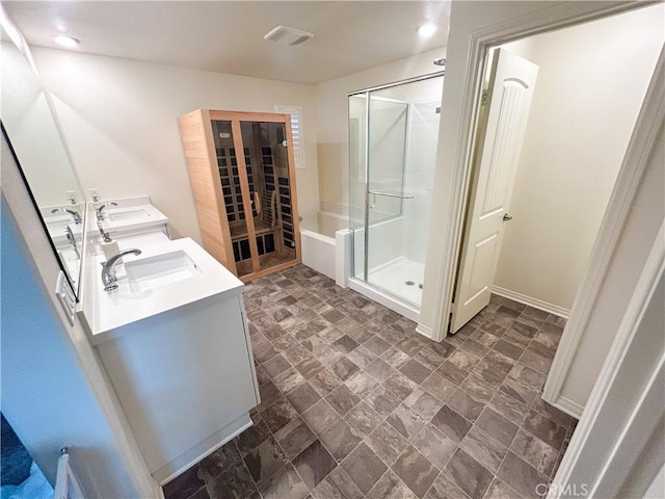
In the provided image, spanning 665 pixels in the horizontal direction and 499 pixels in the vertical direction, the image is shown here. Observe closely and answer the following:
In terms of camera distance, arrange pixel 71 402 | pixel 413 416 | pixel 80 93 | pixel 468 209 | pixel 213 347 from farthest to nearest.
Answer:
pixel 80 93, pixel 468 209, pixel 413 416, pixel 213 347, pixel 71 402

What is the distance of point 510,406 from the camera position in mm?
1565

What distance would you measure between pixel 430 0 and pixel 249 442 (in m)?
2.95

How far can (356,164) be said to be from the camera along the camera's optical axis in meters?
2.89

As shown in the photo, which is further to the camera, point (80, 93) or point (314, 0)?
point (80, 93)

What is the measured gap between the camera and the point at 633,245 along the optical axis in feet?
3.79

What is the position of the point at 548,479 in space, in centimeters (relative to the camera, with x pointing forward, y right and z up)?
(122, 101, -108)

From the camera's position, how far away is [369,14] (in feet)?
6.25

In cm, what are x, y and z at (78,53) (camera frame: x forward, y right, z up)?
(244, -239, 184)

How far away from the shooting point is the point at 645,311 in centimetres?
70

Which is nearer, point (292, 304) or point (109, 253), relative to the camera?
point (109, 253)

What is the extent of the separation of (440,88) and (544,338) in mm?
2504

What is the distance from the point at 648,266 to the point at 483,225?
1.32 m

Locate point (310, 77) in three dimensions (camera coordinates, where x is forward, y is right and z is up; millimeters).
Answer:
(3611, -311, 2392)

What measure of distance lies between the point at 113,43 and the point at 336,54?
2.01 metres

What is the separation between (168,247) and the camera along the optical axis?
178 cm

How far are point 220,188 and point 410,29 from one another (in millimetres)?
2299

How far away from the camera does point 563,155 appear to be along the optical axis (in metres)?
2.10

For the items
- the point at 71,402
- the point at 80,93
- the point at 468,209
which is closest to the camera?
the point at 71,402

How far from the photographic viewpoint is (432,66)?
2764 millimetres

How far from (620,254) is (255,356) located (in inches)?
88.6

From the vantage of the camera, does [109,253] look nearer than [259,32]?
Yes

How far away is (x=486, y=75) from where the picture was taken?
1.58 meters
